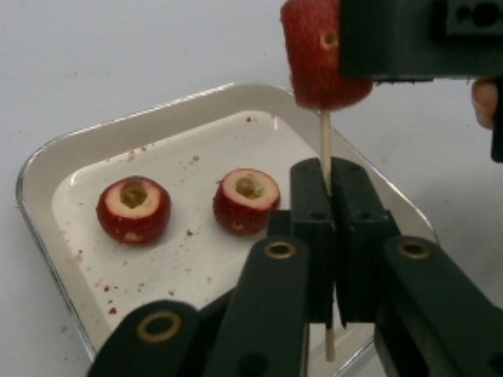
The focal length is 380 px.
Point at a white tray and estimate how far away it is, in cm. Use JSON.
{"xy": [237, 125], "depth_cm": 22.4}
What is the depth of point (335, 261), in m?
0.080
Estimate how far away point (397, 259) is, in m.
0.065
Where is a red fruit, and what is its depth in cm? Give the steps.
Position in the image: (133, 207)
Edge pixels: (96, 209), (169, 209)
Span in the image = 169 − 96 = 73 px
Actual span ≈ 2.8 cm
Depth = focal length × actual span / span in the image = 380 × 2.8 / 73 = 14.6 cm
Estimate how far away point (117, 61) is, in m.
0.243
